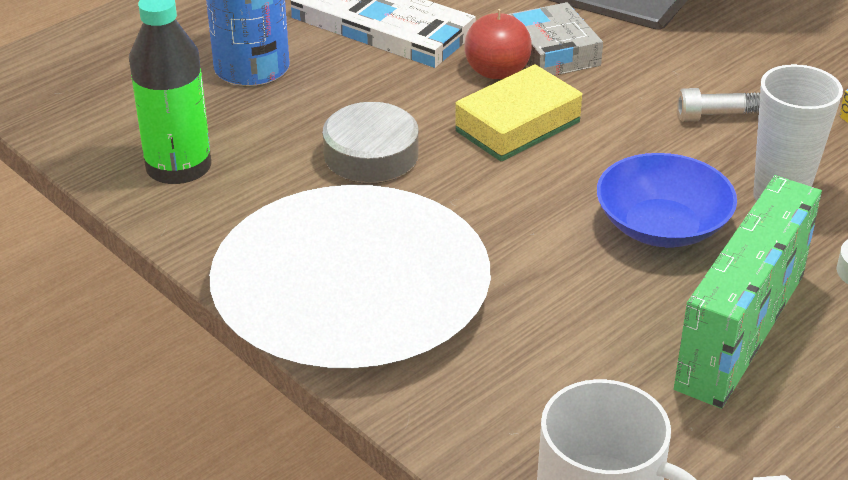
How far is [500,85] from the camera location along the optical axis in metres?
1.331

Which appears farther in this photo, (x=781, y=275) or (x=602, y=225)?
(x=602, y=225)

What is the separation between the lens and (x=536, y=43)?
1.396 m

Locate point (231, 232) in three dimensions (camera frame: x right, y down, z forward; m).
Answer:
(-0.158, -0.006, 1.182)

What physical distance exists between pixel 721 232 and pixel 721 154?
114mm

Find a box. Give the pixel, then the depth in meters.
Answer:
(560, 39), 1.402 meters

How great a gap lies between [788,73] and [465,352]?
37.1 centimetres

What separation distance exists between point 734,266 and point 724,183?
187mm

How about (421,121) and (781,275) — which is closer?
(781,275)

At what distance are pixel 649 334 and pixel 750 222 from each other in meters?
0.117

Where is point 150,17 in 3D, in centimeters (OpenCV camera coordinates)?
(-22.4, -18.2, 118.0)

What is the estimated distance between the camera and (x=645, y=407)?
96.7cm

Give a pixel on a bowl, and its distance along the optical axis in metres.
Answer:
[666,199], 1.245 metres

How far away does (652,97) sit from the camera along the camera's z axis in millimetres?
1375

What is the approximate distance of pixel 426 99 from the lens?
1.373 m

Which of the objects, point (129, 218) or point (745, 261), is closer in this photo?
point (745, 261)

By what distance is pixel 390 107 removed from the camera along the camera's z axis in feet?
4.265

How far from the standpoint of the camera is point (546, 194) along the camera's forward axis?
1.257 metres

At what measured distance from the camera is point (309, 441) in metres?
1.945
